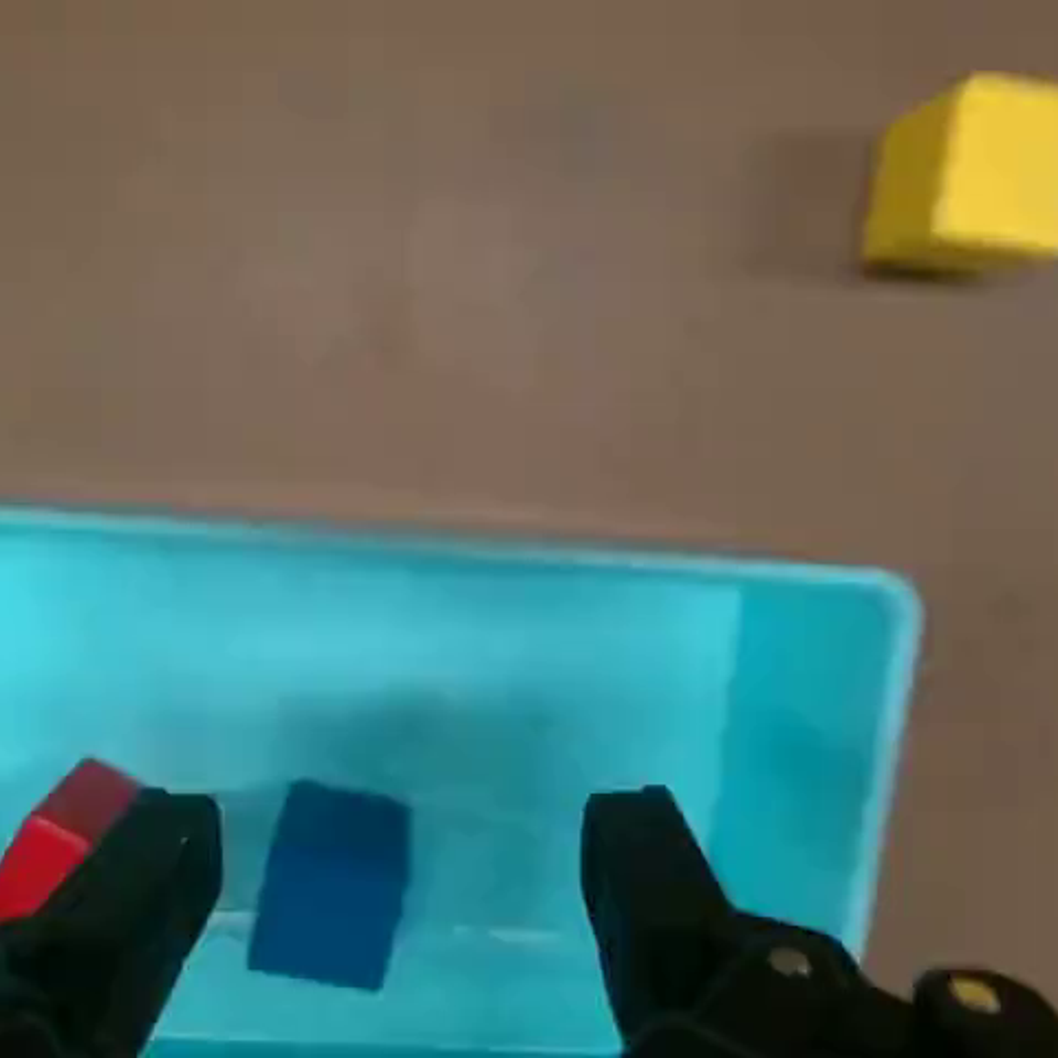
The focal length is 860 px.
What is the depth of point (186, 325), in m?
0.306
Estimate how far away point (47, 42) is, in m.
0.289
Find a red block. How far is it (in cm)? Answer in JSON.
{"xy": [54, 845], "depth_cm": 27.7}
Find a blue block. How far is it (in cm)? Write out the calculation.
Location: (329, 880)
Edge pixels: (316, 982), (352, 789)
Apparent span = √((352 − 316)² + (982 − 789)²) = 196 px
Actual span ≈ 6.9 cm
Distance from the camera = focal length × actual span / apparent span = 860 × 6.9 / 196 = 30.3 cm
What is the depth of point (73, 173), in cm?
29.6
